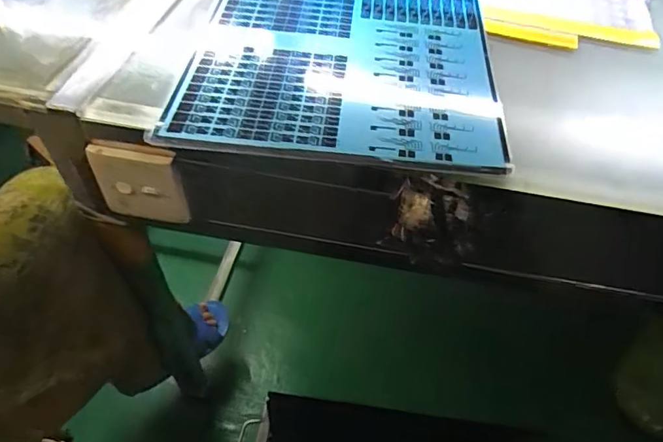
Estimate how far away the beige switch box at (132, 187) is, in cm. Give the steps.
Edge pixels: (86, 146), (189, 221)
True span ≈ 13.3 cm
Apparent span = √((189 − 86)² + (221 − 146)²) = 127 px
Focal length ≈ 500 px
Depth = focal length × true span ÷ apparent span = 500 × 13.3 ÷ 127 = 52.4 cm
